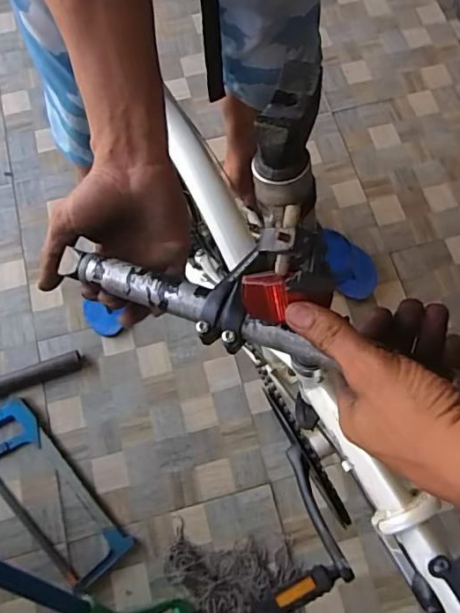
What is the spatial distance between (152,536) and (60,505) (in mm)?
188

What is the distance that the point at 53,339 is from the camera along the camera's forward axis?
1046mm

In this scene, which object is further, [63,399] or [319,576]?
[63,399]

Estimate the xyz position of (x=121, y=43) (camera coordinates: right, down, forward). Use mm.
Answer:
(-82, -198, 369)

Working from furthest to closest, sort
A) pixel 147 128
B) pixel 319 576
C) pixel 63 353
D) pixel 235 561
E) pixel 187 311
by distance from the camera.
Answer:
pixel 63 353
pixel 235 561
pixel 319 576
pixel 147 128
pixel 187 311

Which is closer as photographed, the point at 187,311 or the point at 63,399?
the point at 187,311

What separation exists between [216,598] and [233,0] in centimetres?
93.4

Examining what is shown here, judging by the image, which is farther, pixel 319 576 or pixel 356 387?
pixel 319 576

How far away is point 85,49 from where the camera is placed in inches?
14.64

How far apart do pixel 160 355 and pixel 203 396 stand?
125 mm

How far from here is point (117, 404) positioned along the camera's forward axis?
1.01 meters

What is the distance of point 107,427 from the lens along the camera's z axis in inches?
39.24

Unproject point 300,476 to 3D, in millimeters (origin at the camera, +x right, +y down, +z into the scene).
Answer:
(97, 232, 681)

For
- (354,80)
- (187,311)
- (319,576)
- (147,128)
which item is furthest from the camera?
(354,80)

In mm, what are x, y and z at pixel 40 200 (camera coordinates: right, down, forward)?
(-440, -247, 1151)

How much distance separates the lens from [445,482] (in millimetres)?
226

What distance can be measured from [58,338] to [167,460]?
341mm

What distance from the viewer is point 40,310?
1062 mm

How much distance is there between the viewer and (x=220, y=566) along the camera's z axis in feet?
3.00

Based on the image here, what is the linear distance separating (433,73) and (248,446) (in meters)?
1.03

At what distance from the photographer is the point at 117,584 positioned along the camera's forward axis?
914 mm

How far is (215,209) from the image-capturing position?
622 mm

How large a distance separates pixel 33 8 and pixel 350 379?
0.54 m
